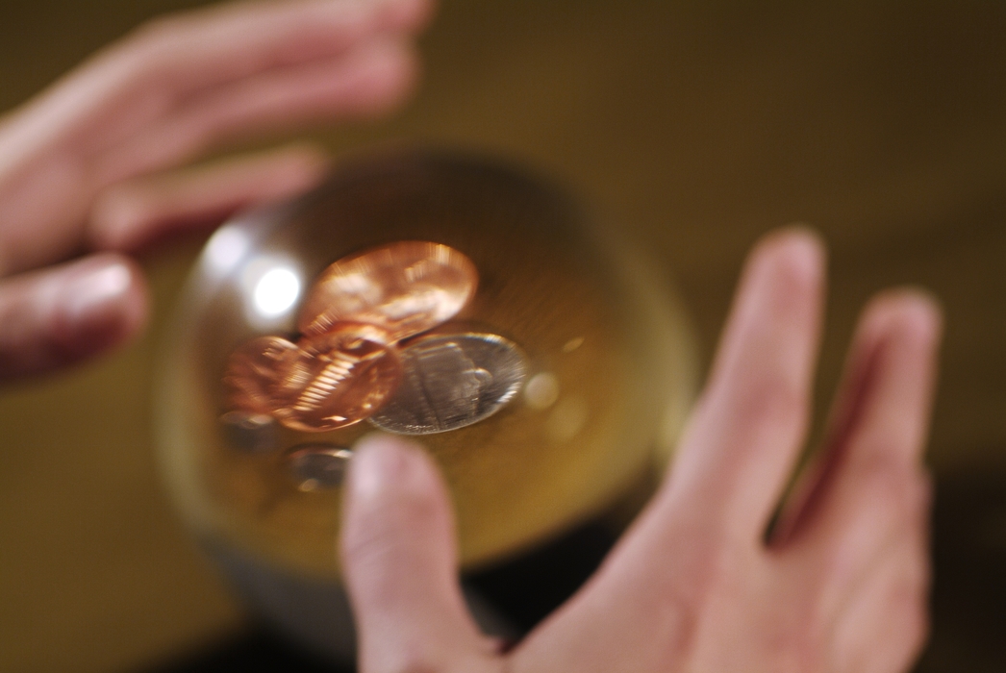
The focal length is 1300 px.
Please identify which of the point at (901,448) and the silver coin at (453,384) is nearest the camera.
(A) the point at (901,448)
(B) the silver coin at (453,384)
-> B
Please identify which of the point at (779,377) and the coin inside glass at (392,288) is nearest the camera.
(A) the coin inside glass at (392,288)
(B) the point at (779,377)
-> A
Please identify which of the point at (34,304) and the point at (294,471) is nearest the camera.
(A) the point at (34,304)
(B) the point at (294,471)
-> B
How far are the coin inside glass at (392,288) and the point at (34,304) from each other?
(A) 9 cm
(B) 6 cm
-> B
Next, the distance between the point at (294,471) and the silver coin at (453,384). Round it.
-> 2 cm
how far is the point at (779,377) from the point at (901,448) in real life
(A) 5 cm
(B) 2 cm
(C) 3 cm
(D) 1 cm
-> C
